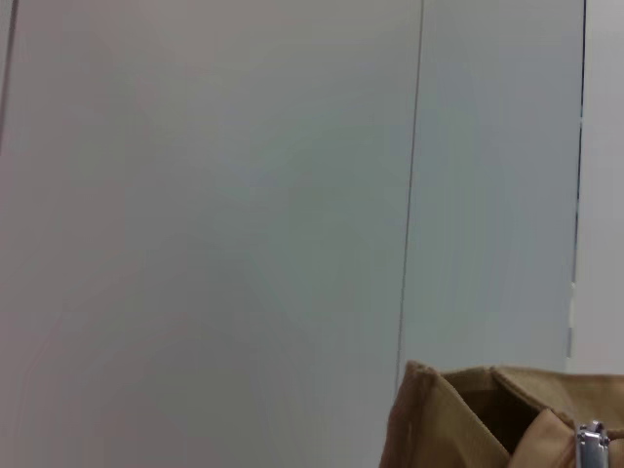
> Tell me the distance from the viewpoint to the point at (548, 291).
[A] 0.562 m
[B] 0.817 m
[B] 0.817 m
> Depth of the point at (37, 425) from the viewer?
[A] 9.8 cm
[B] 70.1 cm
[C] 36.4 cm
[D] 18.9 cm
[C] 36.4 cm
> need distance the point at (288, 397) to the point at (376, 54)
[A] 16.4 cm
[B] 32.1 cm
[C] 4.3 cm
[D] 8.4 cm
[B] 32.1 cm
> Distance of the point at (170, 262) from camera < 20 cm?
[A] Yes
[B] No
[B] No
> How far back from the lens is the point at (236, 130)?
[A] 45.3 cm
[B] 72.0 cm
[A] 45.3 cm
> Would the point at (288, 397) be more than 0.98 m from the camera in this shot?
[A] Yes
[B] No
[B] No
